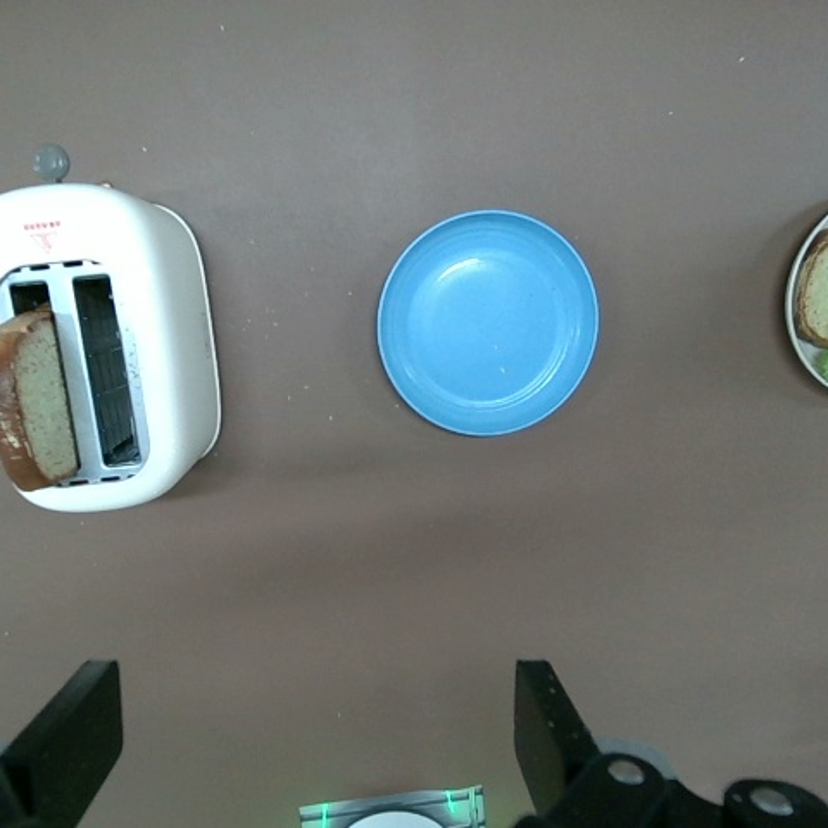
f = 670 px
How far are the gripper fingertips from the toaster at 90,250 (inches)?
Approximately 14.3 in.
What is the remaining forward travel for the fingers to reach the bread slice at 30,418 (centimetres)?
About 23.6 cm, forward only.
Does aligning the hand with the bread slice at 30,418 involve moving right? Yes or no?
no
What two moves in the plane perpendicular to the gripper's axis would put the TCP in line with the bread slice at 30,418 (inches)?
Move the gripper 7.4 in to the left and 1.7 in up.
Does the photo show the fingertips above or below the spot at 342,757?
In the photo, the fingertips are above the spot at 342,757.
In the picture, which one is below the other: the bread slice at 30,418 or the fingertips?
In the picture, the fingertips are below the bread slice at 30,418.
